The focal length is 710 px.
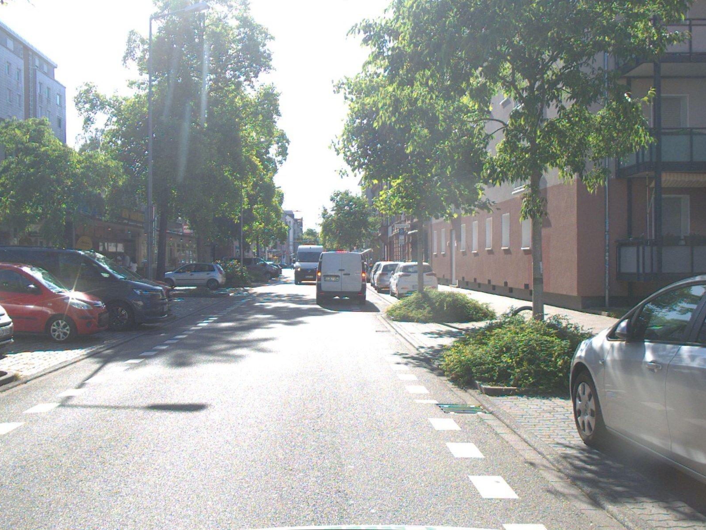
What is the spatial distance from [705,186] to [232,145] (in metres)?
26.6

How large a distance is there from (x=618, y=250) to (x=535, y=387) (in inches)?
534

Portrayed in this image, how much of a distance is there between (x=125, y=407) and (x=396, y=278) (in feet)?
77.8

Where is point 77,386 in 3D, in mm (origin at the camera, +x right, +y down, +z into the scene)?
(-3641, 1526, 9381)

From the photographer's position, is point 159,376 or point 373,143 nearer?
point 159,376

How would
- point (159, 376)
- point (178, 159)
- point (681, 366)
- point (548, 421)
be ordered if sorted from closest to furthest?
point (681, 366) → point (548, 421) → point (159, 376) → point (178, 159)

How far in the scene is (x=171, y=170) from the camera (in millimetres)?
30001

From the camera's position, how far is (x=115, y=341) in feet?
49.0

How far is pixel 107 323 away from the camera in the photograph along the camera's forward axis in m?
15.4

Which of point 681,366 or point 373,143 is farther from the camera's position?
point 373,143

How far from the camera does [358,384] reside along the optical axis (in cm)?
925

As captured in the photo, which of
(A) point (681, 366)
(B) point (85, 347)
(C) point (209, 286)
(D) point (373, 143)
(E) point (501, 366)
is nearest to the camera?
(A) point (681, 366)

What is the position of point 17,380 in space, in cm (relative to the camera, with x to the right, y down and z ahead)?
(-468, 153, 989)

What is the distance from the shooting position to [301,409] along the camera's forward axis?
24.6ft

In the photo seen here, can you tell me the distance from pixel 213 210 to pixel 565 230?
92.2 feet

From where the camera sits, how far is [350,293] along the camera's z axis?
25.9 meters

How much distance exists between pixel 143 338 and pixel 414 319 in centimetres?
738

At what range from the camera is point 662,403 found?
4.88 metres

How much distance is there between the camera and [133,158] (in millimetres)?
31266

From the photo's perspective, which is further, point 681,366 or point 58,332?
point 58,332

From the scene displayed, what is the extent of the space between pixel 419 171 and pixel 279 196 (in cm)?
5492

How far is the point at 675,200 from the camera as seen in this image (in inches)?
842

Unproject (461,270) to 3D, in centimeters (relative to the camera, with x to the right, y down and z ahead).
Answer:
(576, 28, 3786)
